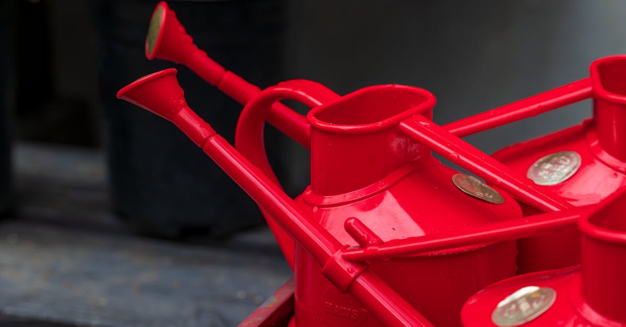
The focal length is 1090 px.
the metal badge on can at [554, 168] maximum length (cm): 3
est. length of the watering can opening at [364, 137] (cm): 7
